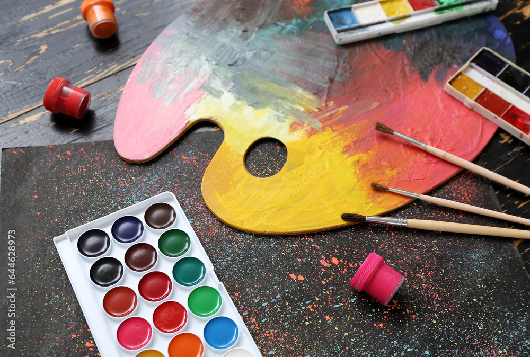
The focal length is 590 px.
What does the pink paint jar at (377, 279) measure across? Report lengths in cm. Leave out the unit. 3.1
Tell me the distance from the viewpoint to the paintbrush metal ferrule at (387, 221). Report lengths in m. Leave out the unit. 0.444
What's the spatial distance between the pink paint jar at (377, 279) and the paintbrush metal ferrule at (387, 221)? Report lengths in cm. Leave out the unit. 5.0
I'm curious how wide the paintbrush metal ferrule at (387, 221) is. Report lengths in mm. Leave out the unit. 5
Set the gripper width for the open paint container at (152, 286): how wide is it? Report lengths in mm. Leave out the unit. 108
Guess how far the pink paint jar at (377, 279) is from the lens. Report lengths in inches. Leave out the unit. 16.3
